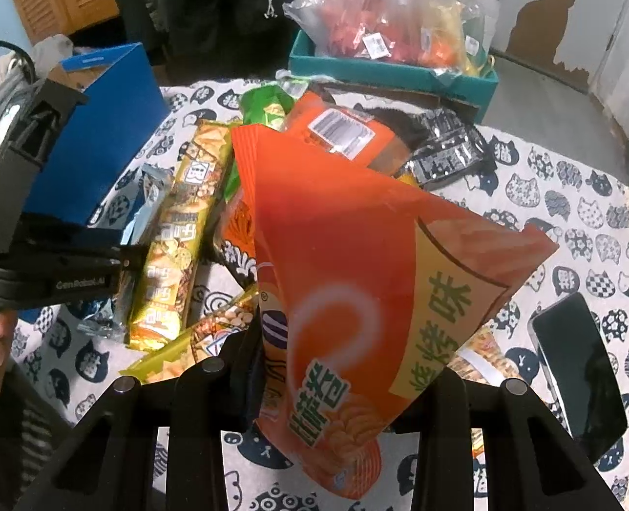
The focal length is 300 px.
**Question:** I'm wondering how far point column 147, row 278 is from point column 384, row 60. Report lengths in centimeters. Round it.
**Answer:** The distance is about 43 centimeters.

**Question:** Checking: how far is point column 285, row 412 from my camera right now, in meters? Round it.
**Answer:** The camera is 0.10 meters from point column 285, row 412.

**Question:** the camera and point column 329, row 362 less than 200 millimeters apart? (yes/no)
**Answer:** Yes

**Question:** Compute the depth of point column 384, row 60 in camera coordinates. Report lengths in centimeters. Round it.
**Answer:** 38 centimeters.

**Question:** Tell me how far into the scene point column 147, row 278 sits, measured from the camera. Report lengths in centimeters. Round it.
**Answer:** About 20 centimeters.

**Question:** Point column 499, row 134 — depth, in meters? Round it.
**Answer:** I'd estimate 0.27 meters.

